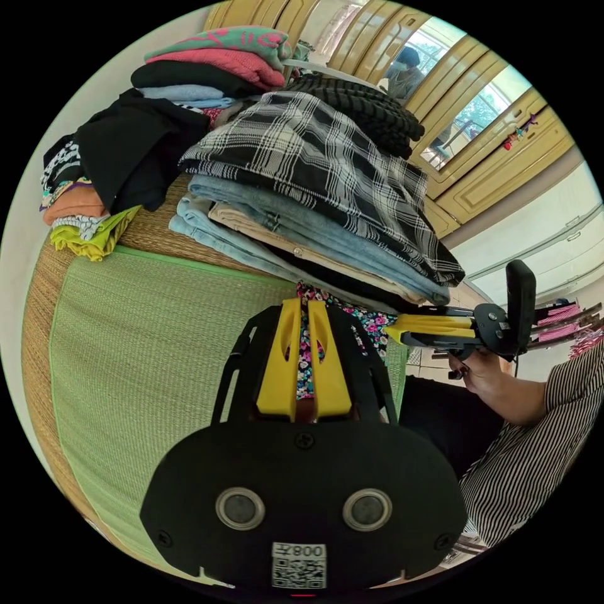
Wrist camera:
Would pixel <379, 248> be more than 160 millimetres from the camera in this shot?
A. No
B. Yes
B
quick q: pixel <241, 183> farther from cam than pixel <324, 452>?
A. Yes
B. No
A
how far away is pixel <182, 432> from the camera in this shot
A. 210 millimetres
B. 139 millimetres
A
